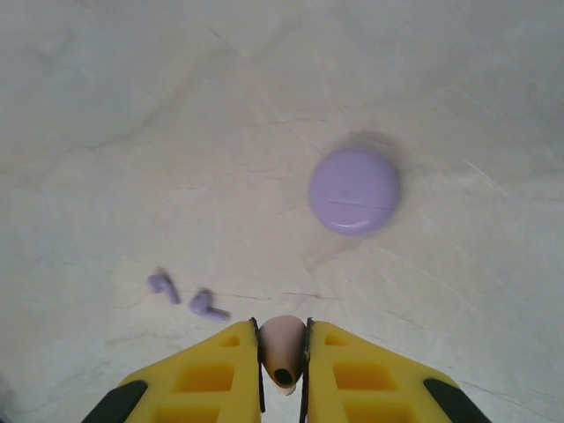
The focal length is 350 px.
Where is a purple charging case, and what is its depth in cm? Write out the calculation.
Position in the image: (354, 190)
Edges: (309, 191), (400, 191)
Span in the image = 400 - 309 = 91 px
Real span: about 4.9 cm
Distance = focal length * real span / span in the image = 350 * 4.9 / 91 = 18.8 cm
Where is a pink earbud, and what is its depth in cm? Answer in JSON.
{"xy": [283, 345], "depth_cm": 8.2}
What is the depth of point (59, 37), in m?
0.36
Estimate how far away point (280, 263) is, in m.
0.23
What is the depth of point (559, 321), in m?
0.16
